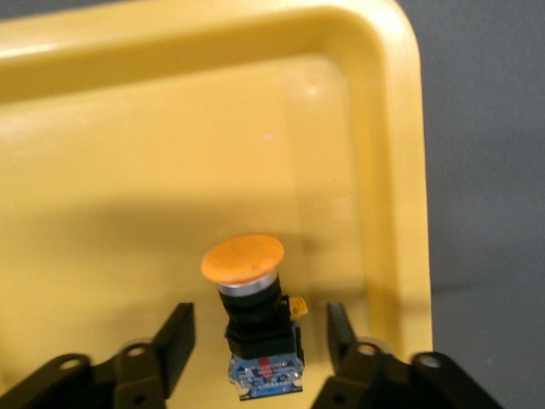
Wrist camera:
Q: Depth comparison between the spot at (370, 384) and the spot at (270, 100): which is farther?
A: the spot at (270, 100)
Q: Under 40 centimetres from the camera, the spot at (504, 216)?
A: yes
Q: How far from the camera would you say the spot at (32, 15) is? No need to be exact. Write numbers in words.
A: fifteen centimetres
Q: So how far away from us is the spot at (435, 90) in this picture? No need to be exact. Write numbers in words.
A: sixteen centimetres
